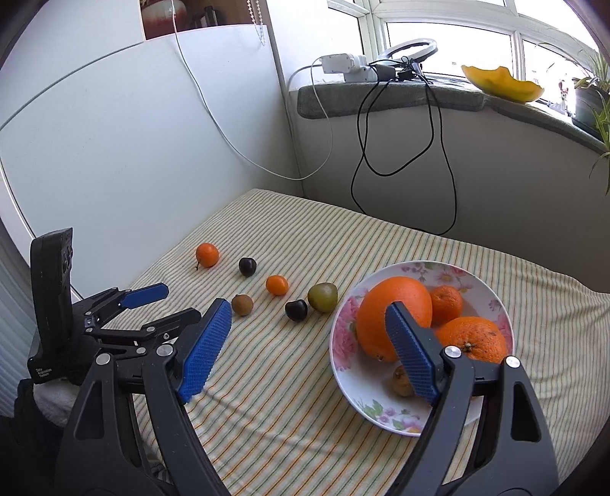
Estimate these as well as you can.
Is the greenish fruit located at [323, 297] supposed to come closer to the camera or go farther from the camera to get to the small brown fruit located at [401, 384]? closer
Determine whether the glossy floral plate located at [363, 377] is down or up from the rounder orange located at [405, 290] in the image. down
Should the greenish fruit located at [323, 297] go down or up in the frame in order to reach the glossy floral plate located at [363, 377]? down
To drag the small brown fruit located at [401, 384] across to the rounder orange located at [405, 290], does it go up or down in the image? up
